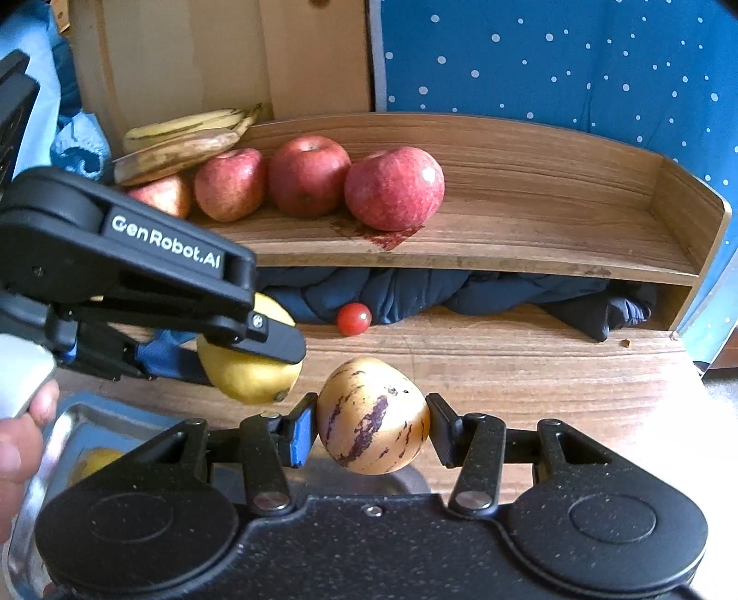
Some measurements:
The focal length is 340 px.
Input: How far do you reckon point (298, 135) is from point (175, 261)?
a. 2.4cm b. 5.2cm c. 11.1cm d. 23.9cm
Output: d. 23.9cm
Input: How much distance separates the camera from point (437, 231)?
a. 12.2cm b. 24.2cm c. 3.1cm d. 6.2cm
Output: b. 24.2cm
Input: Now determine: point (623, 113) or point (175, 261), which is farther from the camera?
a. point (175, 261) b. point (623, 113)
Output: b. point (623, 113)
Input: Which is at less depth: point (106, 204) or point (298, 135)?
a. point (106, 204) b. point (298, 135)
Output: a. point (106, 204)
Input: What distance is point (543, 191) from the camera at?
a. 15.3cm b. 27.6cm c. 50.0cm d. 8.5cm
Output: b. 27.6cm
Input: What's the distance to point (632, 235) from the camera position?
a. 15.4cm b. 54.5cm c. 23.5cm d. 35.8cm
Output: c. 23.5cm
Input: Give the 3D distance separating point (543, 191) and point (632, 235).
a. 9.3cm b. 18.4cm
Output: a. 9.3cm
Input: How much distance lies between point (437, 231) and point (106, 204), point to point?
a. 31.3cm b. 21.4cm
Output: b. 21.4cm
